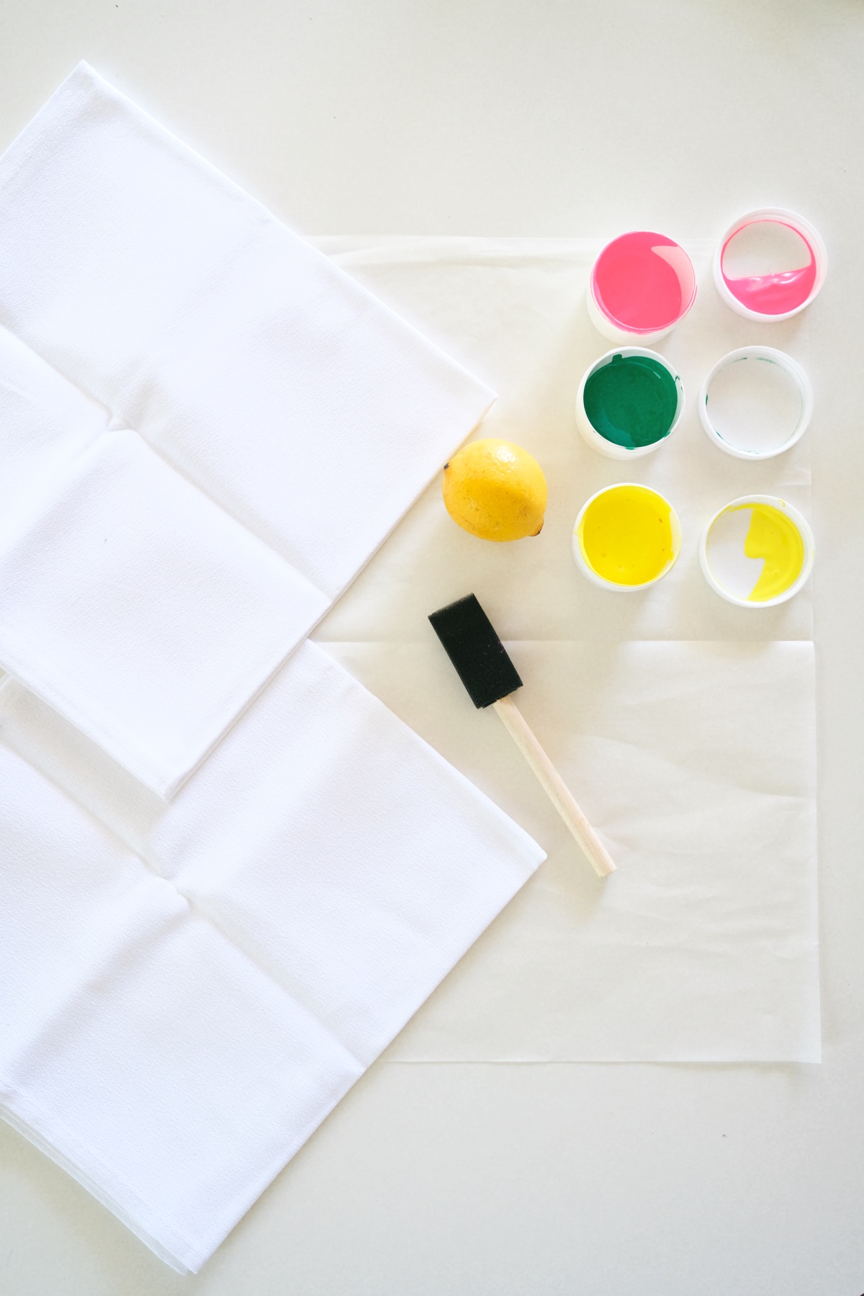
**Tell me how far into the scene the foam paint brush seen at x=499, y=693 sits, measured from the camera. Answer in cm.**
58.8 cm

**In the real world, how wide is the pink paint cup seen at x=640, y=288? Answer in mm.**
56 mm

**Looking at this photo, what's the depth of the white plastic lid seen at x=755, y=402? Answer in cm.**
61.5 cm

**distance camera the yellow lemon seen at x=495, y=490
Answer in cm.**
55.5 cm

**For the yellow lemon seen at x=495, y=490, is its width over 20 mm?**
Yes

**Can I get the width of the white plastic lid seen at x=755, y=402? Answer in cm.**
6.0 cm

